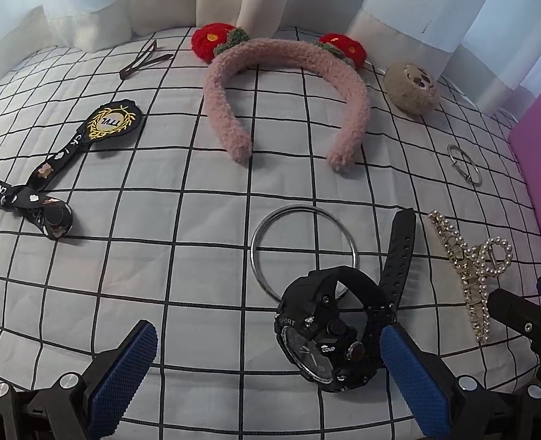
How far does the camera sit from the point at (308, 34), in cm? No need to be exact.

The depth is 32 cm.

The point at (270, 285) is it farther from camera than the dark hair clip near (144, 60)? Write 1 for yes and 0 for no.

0

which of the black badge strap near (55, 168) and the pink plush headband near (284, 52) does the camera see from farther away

My answer is the pink plush headband.

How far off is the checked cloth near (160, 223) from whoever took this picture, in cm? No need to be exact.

About 18 cm.

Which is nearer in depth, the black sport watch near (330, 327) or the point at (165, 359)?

That would be the black sport watch near (330, 327).

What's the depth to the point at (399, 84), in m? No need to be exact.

I'd say 0.24 m.

